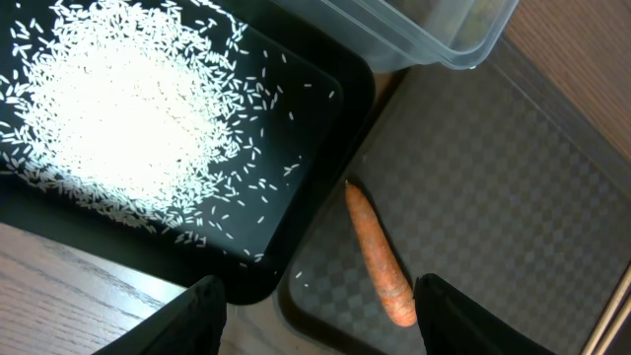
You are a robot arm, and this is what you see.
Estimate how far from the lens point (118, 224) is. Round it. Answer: About 9in from the camera.
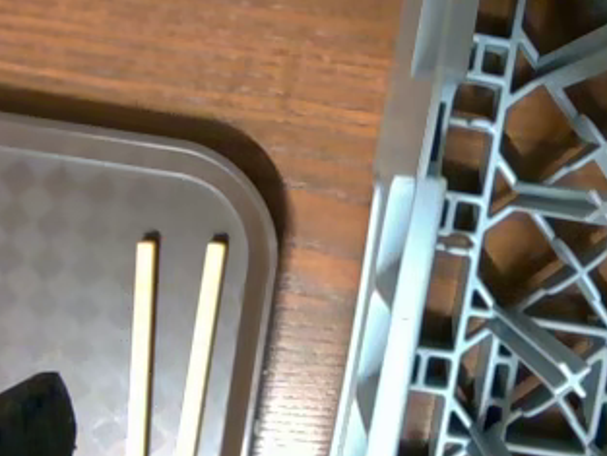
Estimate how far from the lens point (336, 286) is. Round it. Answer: About 11in from the camera.
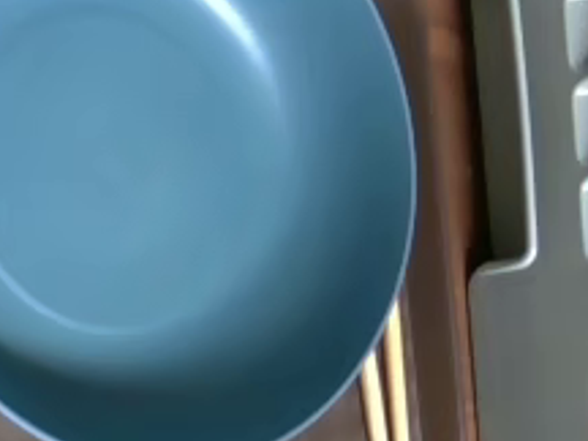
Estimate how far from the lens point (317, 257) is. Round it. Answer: About 13in from the camera.
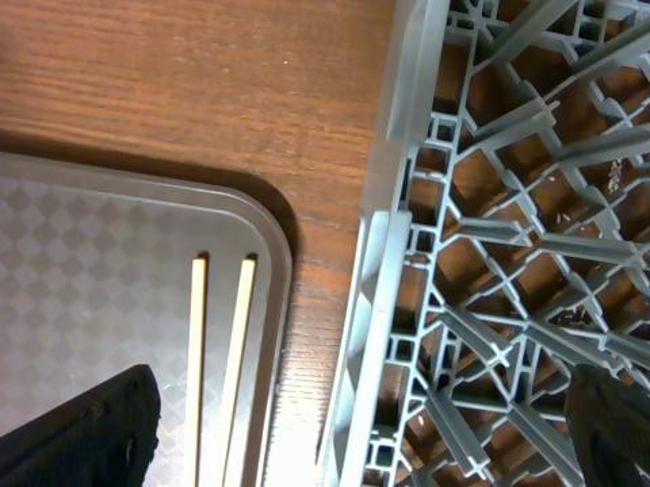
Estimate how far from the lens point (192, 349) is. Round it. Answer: About 11in from the camera.
